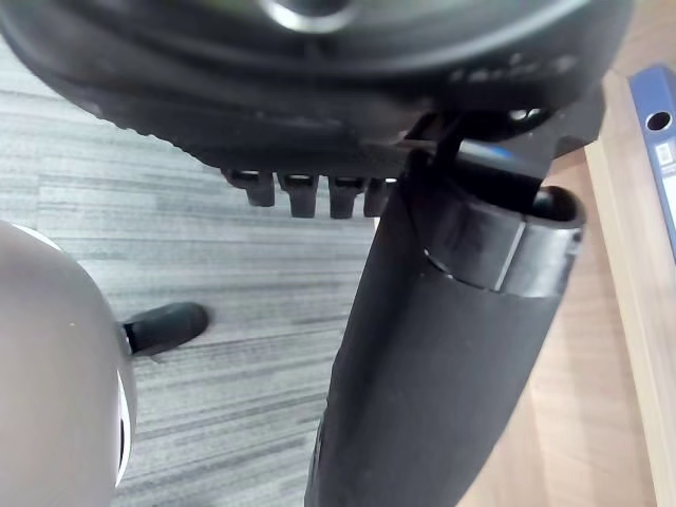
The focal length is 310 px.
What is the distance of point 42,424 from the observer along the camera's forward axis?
145mm

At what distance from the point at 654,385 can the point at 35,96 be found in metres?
0.914

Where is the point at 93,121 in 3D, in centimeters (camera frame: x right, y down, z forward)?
(-42.9, -24.6, 52.6)

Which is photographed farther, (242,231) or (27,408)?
(242,231)

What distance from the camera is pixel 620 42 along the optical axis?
0.045 m

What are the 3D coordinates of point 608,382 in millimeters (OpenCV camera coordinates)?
(514, 226, 622)

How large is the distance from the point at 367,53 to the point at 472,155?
2.0 cm

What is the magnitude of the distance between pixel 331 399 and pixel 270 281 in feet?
1.868

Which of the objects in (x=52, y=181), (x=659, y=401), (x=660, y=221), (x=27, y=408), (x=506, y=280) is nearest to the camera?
(x=506, y=280)

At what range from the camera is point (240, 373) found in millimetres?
559

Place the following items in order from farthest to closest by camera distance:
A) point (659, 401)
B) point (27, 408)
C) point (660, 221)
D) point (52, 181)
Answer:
point (52, 181) → point (660, 221) → point (659, 401) → point (27, 408)

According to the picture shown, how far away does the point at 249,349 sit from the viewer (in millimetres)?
573

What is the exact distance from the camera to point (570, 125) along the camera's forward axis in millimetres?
61

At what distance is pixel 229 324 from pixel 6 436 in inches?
17.49

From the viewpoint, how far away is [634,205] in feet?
1.152

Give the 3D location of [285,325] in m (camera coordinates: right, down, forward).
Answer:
(-0.125, 0.109, 0.609)

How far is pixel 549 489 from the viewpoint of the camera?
2.359 ft

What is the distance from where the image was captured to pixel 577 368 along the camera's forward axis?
2.207ft

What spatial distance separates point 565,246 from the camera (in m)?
0.039

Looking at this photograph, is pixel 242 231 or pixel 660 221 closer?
pixel 660 221

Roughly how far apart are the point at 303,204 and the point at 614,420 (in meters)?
0.782

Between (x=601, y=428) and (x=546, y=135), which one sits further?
(x=601, y=428)

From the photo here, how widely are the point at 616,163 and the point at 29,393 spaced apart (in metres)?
0.519
